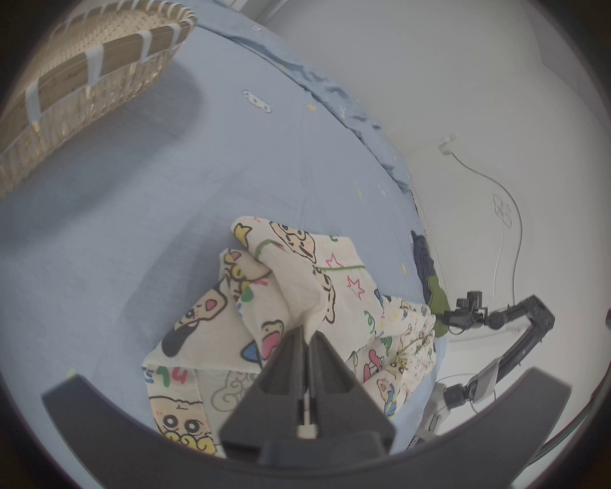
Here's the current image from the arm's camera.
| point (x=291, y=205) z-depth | 6.4 in. |
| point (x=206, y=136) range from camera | 4.6 in. |
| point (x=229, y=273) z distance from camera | 3.2 in. |
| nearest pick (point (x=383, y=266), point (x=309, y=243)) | Point (x=309, y=243). |
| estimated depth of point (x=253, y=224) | 4.1 in. |
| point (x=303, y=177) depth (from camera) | 7.7 in. |
